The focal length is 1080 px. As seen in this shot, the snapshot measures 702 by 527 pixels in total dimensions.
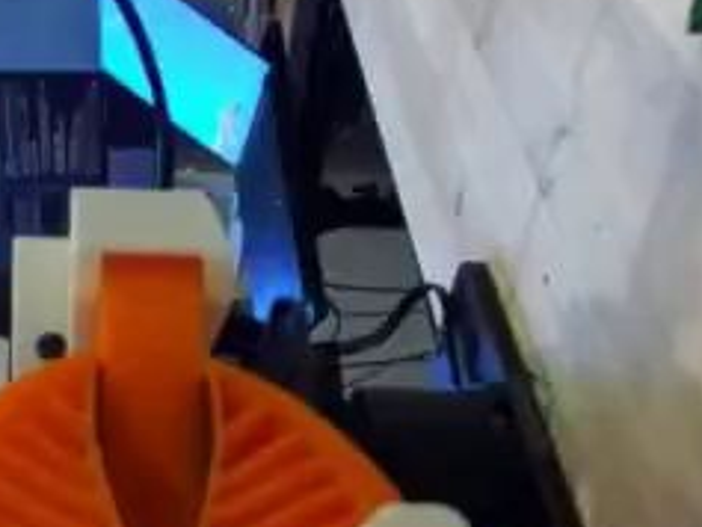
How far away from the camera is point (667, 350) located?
35.4 centimetres

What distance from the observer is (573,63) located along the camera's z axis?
0.44 m

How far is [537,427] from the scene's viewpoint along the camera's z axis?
0.43 m

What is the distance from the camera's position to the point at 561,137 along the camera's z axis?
445 mm

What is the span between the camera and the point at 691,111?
0.35 m

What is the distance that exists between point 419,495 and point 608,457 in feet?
0.26

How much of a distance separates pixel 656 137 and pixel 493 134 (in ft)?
0.50

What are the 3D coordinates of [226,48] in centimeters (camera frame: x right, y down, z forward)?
(-12.5, -21.3, 108.4)

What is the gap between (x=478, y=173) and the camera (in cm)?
53.4

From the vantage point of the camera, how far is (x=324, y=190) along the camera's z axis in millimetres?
1156

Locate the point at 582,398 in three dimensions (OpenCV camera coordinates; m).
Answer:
(0.080, 0.049, 0.409)

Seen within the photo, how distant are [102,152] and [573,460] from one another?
5.413 ft

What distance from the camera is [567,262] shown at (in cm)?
43.2

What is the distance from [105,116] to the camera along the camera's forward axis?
6.230 feet

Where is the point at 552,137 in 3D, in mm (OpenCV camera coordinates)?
(76, -49, 454)
